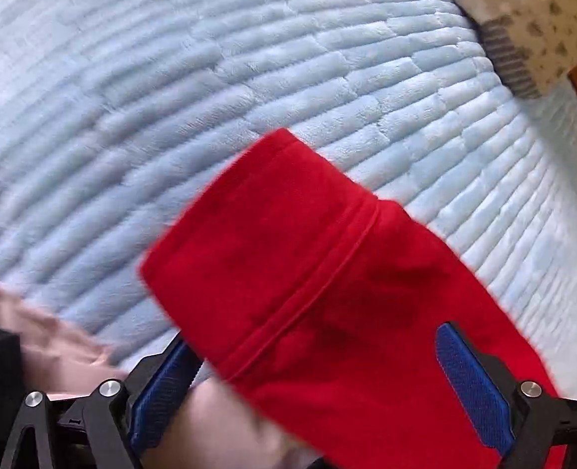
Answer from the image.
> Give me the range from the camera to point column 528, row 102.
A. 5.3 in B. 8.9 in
B.
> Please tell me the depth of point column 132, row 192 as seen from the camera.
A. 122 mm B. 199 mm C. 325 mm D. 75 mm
A.
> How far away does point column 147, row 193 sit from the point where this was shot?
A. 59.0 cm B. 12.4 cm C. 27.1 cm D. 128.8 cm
B.
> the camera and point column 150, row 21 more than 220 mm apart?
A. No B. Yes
A.
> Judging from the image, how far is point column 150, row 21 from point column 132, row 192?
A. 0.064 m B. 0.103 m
B.
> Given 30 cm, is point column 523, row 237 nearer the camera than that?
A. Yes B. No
A.
